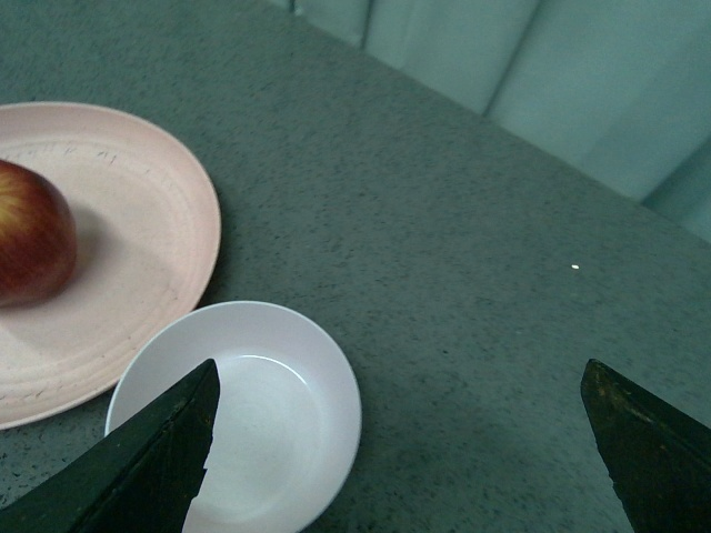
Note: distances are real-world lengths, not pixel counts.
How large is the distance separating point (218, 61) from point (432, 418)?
14.72 inches

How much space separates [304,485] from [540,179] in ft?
1.06

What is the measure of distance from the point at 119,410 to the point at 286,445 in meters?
0.09

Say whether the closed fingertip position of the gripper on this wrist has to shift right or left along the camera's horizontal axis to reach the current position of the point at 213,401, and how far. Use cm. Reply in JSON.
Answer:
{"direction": "left", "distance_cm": 3.9}

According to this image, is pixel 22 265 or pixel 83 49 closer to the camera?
pixel 22 265

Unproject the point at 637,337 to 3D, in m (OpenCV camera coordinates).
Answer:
(0.211, 0.049, 0.329)

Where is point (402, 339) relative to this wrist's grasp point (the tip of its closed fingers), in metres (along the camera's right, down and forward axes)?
(0.024, 0.023, 0.201)

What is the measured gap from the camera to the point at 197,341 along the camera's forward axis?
0.797 ft

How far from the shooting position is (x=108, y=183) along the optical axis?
325 mm

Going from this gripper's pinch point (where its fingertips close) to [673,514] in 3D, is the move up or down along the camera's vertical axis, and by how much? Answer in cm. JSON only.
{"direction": "down", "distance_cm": 1.9}

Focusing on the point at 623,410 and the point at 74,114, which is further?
the point at 74,114

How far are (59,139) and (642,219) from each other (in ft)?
1.61

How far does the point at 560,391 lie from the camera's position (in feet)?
0.98

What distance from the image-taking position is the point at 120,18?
0.44 m

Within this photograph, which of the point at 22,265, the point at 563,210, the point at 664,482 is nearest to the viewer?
the point at 664,482

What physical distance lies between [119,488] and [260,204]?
0.29 m

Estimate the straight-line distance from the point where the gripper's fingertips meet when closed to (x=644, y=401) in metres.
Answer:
0.05

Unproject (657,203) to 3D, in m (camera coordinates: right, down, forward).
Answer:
(0.288, -0.065, 0.419)

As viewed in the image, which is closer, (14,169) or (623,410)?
(623,410)

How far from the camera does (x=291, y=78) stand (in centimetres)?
42.4

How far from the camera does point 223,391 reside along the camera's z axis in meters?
0.26

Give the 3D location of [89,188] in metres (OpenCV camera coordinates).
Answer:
(-0.196, -0.061, 0.322)

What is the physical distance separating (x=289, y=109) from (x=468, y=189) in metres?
0.18

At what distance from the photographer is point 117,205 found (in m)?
0.32

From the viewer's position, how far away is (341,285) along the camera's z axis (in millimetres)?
316

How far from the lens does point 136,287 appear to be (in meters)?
0.29

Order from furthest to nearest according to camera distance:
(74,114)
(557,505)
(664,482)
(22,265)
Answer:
(74,114) > (557,505) > (22,265) > (664,482)
